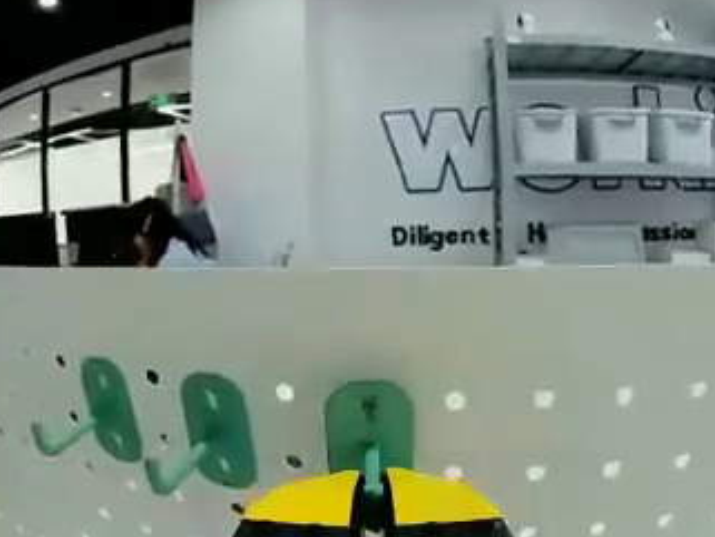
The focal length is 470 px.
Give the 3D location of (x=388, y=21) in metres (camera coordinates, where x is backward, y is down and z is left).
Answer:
(-2.419, -1.408, -0.170)

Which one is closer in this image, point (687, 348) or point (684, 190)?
point (687, 348)

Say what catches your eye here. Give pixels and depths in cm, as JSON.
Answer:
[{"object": "white perforated metal mounting plate", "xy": [611, 437], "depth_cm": 12.0}, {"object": "green plastic hook assembly", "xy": [370, 426], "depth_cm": 13.2}]

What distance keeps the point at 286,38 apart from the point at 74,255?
239.2 cm

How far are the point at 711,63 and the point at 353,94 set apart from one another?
6.494 feet

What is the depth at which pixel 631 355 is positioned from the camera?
0.380 feet

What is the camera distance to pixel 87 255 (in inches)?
130.52

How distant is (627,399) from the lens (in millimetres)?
118

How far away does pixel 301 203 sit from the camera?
2.417 m

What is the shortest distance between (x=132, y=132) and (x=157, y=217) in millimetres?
1890

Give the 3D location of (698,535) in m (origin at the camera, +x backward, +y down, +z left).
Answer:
(-0.118, 0.100, -0.123)

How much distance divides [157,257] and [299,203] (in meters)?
0.800

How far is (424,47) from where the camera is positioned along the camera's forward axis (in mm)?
2397

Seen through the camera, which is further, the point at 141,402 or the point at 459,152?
the point at 459,152

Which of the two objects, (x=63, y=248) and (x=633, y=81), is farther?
(x=63, y=248)

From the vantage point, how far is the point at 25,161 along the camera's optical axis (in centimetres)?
373.1

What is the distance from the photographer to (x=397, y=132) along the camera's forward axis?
8.211 feet

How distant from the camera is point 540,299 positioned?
0.392ft
